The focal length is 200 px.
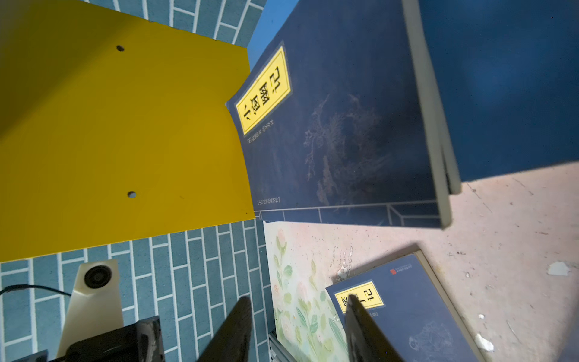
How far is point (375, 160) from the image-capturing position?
3.65 inches

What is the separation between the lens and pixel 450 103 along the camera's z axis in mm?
86

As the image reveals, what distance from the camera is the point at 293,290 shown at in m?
0.508

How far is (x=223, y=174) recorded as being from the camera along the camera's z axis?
0.220 m

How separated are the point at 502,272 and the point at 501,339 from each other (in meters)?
0.060

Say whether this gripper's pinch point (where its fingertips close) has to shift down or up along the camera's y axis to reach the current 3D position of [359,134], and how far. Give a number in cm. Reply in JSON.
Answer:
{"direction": "up", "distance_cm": 7.5}

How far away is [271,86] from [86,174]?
0.533 ft

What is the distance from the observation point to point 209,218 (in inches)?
8.13

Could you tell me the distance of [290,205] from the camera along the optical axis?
0.164 meters

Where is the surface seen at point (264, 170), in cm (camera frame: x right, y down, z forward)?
(-2.8, -1.7, 19.2)

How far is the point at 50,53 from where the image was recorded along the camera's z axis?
0.165 meters

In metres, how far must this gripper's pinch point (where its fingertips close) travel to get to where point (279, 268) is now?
0.496

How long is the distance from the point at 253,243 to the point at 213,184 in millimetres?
492

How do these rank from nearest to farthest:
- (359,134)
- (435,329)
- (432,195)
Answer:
(432,195) → (359,134) → (435,329)

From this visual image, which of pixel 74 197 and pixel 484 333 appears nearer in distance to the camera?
pixel 74 197

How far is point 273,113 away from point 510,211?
0.708ft

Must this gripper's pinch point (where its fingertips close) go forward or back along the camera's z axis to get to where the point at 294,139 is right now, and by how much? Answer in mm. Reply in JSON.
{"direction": "forward", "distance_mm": 49}

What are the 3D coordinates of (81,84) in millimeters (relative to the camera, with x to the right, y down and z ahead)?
(-179, -83, 172)

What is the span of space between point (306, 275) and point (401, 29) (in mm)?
440

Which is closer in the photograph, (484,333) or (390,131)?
(390,131)

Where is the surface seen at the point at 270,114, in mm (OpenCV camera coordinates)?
(-19, -56, 165)

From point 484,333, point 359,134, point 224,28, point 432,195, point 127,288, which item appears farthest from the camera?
point 127,288

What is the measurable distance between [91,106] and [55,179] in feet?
0.201

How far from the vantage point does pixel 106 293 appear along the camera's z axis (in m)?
0.213

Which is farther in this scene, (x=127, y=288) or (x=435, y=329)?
(x=127, y=288)

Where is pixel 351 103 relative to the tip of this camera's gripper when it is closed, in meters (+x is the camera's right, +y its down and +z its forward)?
(0.029, -0.089, 0.004)

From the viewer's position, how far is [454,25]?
0.082 m
